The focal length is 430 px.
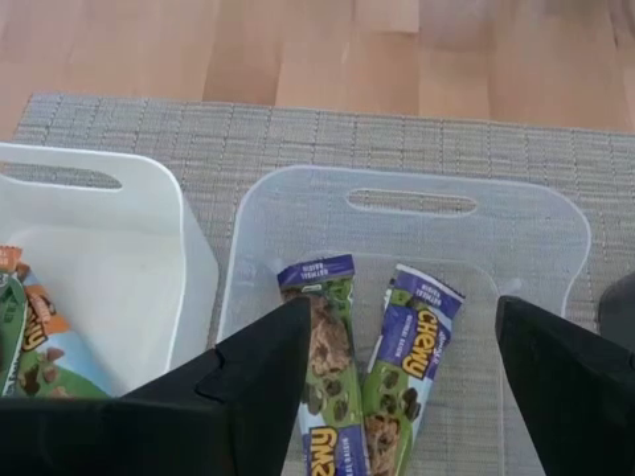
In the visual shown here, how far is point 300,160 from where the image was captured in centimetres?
26.7

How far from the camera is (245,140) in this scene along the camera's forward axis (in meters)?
0.273

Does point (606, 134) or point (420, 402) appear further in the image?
point (606, 134)

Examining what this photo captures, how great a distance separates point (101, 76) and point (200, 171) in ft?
0.335

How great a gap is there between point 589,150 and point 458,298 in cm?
13.8

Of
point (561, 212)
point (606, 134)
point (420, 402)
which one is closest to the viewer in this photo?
point (561, 212)

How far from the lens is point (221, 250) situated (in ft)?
0.819

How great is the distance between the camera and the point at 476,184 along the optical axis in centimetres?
16.9

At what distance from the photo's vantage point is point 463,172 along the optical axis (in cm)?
26.1

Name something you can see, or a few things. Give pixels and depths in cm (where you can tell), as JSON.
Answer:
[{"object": "clear tub", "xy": [455, 187]}, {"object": "white tub", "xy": [126, 198], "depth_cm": 21.3}]

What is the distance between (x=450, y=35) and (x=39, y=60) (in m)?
0.281

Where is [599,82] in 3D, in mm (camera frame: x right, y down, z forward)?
(195, -108, 279)

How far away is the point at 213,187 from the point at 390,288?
122 millimetres

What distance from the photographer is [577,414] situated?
0.068 metres

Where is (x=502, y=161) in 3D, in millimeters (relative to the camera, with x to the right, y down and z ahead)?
(117, -48, 262)

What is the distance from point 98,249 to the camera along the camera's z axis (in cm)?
24.8

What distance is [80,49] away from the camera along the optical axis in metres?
0.304

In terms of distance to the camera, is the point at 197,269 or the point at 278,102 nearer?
the point at 197,269
